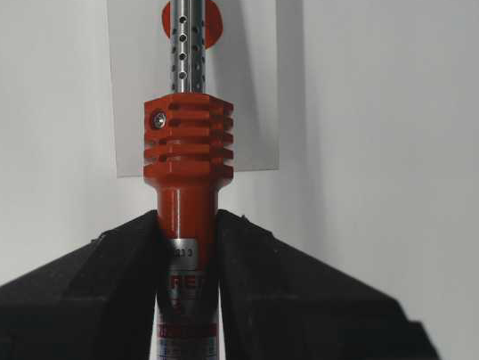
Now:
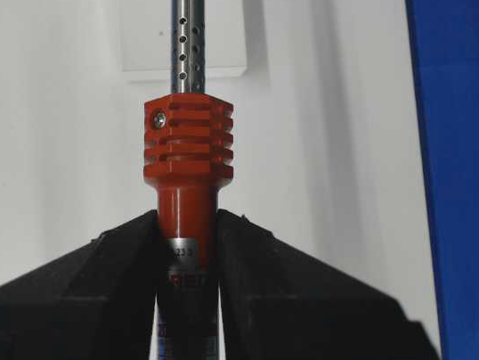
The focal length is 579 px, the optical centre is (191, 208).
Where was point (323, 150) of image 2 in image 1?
[369, 258]
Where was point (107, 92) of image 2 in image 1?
[99, 185]
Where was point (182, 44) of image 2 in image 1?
moved
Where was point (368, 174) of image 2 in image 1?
[421, 288]
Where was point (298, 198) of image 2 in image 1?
hidden
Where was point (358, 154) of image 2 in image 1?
[411, 263]
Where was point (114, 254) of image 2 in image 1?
on the gripper
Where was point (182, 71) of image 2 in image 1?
moved
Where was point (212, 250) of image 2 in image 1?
moved
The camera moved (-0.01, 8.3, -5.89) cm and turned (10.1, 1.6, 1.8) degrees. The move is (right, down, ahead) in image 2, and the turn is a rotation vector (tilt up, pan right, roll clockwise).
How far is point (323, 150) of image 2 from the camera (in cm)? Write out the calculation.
Same point in image 1: (369, 258)
Lens distortion: small
Without the rotation = (369, 258) rotated by (-10.1, -1.6, -1.8) degrees = (360, 357)
Shift in y = 357 − 150 = 207 px
Pixels from centre = 357 − 208 = 149 px
Depth = (focal length × move down − pixels from centre × move ahead) / shift = (579 × 8.3 − 149 × (-5.89)) / 207 = (4805.7 − (-877.61)) / 207 = 5683.31 / 207 = 27.5 cm
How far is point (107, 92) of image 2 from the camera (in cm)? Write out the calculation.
Same point in image 1: (99, 185)
Lens distortion: small
Without the rotation = (99, 185) rotated by (-10.1, -1.6, -1.8) degrees = (82, 291)
Shift in y = 291 − 92 = 199 px
Pixels from centre = 291 − 208 = 83 px
Depth = (focal length × move down − pixels from centre × move ahead) / shift = (579 × 8.3 − 83 × (-5.89)) / 199 = (4805.7 − (-488.87)) / 199 = 5294.57 / 199 = 26.6 cm
